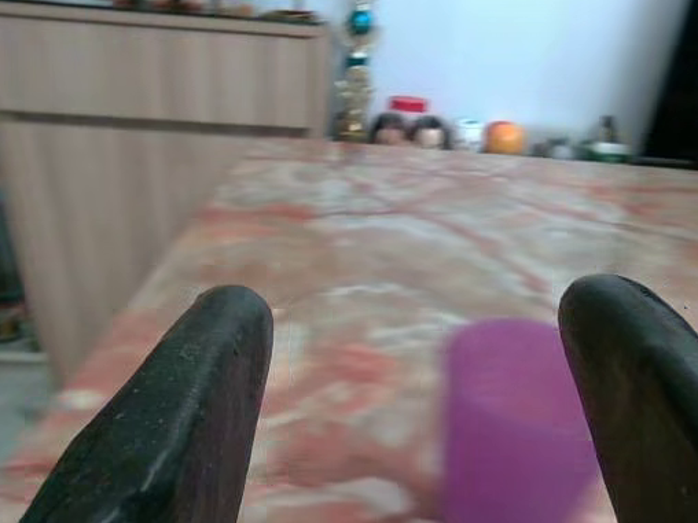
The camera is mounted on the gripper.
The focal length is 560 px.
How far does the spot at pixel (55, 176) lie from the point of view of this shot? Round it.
43 in
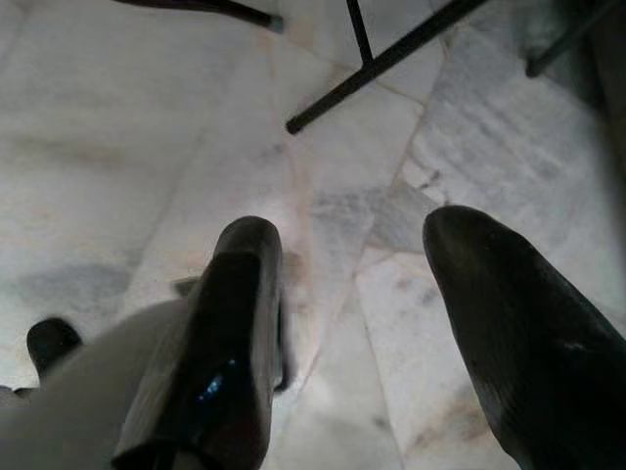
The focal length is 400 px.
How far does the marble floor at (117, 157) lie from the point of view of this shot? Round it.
24 in
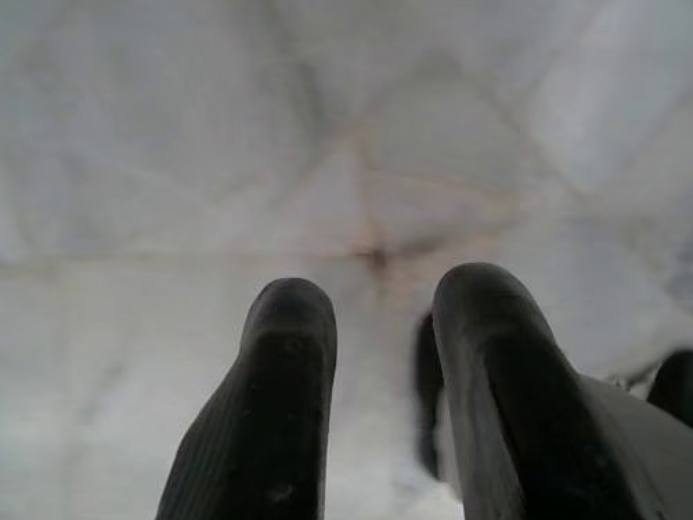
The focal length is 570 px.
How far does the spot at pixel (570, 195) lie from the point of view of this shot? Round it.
26 in
